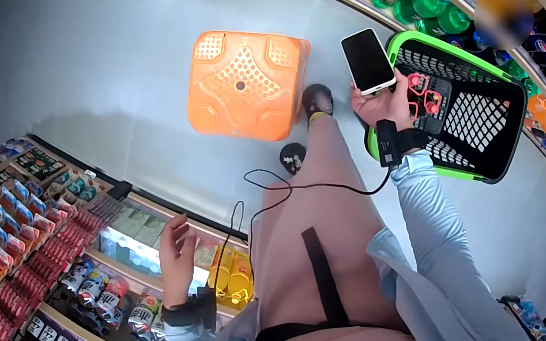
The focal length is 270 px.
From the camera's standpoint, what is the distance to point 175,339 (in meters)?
0.34

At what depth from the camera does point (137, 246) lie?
1073 millimetres

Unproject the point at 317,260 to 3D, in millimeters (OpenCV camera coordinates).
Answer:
(85, 177, 507)

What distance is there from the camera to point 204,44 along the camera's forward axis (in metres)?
0.65

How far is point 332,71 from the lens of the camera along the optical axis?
42.91 inches

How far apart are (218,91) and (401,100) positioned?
18.30 inches

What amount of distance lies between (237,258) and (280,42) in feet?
3.24

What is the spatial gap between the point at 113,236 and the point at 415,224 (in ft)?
3.91

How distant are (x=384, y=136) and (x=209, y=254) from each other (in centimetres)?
101.2

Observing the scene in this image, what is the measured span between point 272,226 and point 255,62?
0.46 metres

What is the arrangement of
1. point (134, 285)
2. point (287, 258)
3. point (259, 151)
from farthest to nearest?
point (259, 151) → point (134, 285) → point (287, 258)

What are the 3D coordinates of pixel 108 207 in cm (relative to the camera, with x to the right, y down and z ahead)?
(-76.3, 16.3, 106.6)

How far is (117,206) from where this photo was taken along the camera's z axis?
1.14m

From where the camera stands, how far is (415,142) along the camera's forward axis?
1.287 feet

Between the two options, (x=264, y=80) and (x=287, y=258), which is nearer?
(x=287, y=258)

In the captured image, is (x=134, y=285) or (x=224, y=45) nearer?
(x=224, y=45)

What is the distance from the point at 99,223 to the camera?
95.5 centimetres

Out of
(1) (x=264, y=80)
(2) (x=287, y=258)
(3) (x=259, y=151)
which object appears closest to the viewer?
(2) (x=287, y=258)

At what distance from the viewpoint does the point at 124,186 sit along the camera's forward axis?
1.34 m

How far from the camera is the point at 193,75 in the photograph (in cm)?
67.9

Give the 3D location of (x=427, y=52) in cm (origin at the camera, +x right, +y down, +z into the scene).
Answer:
(46.3, -37.3, 67.6)

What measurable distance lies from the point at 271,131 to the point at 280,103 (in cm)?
8.3
